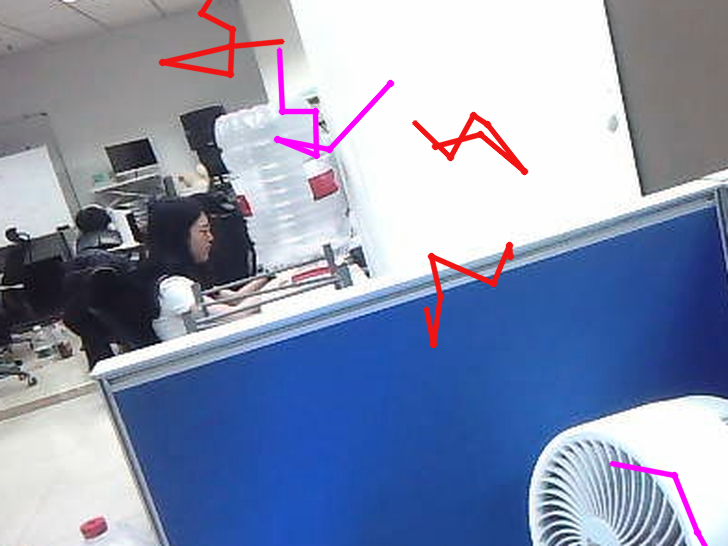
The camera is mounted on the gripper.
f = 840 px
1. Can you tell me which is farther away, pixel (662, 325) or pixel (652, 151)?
pixel (652, 151)
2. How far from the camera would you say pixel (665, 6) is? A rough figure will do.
approx. 1.7 m
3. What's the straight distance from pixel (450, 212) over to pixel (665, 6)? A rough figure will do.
approx. 0.6 m
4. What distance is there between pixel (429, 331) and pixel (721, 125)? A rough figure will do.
approx. 1.3 m
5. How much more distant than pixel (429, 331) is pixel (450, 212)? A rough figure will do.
approx. 1.1 m
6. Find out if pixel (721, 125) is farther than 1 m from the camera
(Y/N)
Y
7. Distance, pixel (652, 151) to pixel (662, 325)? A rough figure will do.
approx. 1.1 m
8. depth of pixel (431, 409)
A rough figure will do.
approx. 0.7 m
